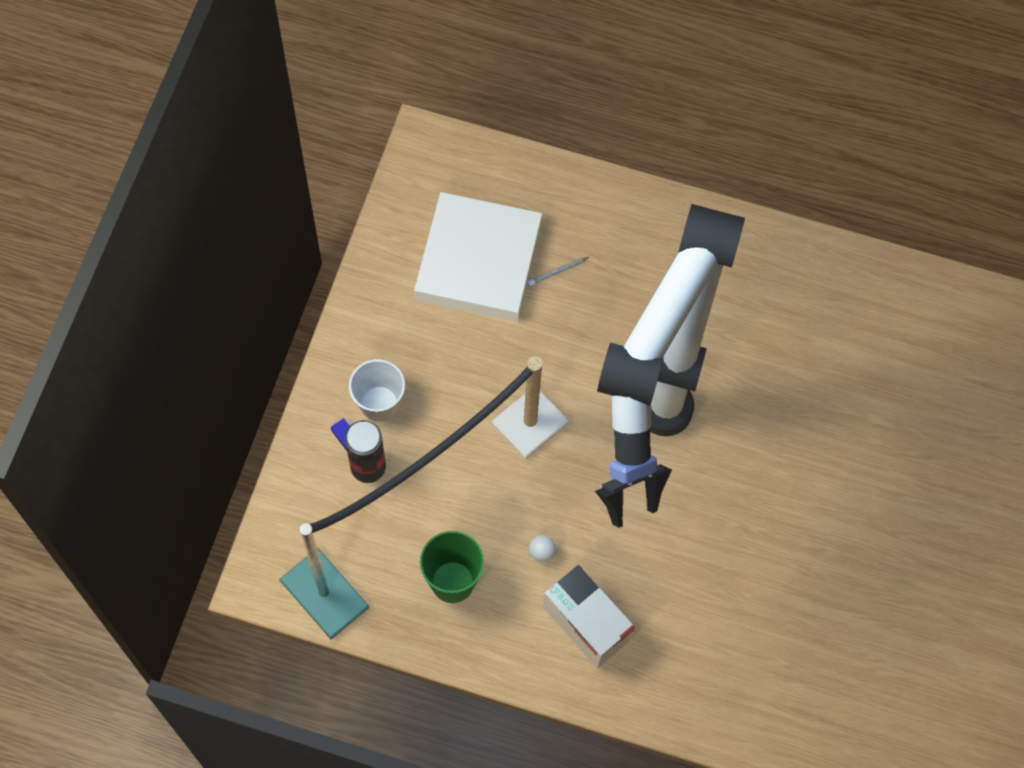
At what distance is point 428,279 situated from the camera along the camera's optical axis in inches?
111.87

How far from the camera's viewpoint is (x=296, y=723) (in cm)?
338.7

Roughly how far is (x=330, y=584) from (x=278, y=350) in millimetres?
967

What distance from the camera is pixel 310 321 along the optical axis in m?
3.678

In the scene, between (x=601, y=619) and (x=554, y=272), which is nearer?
(x=601, y=619)

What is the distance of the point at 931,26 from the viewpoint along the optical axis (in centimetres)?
395.3

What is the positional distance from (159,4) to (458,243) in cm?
139.2

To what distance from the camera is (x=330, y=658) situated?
3.432m

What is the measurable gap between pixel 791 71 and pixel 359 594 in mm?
1742

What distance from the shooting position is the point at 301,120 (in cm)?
384.3

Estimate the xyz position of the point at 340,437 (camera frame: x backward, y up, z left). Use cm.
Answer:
(-276.6, -7.9, 25.5)

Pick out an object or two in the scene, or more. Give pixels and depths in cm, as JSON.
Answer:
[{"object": "pencil", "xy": [556, 271], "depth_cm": 288.3}, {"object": "cup", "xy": [377, 389], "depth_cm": 281.0}]

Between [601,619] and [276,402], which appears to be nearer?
[601,619]

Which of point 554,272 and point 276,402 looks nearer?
point 554,272

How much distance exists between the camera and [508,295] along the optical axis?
283.4cm

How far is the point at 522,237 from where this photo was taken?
2870 mm

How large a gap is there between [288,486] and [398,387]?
0.219 metres

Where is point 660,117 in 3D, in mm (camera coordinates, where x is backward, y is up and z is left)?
(-3861, 552, -308)
